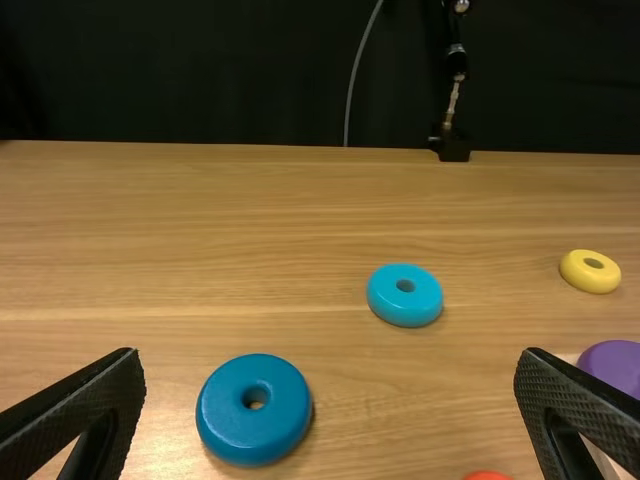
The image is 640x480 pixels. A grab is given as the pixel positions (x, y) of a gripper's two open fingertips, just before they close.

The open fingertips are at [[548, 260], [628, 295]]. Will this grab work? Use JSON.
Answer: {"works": true}

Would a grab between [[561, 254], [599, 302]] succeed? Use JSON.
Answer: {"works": true}

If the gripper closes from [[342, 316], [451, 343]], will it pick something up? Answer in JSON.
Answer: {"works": false, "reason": "slips"}

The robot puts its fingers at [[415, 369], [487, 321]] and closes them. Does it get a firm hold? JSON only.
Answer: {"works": false, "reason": "misses"}

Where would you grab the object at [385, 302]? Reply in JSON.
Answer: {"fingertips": [[354, 287], [453, 314]]}

